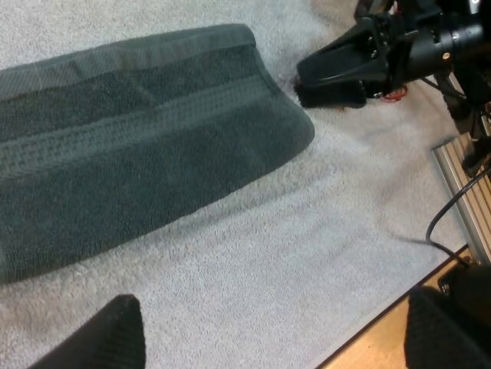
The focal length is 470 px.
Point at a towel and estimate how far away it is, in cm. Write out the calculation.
Location: (130, 147)
Endpoints: (116, 42), (162, 226)
Apparent span = √((162 - 116)² + (226 - 42)²) = 190 px
True span ≈ 14.9 cm
Depth = focal length · true span / apparent span = 470 · 14.9 / 190 = 36.9 cm
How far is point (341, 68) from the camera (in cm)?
40.1
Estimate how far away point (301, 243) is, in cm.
42.2
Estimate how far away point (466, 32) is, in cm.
37.5
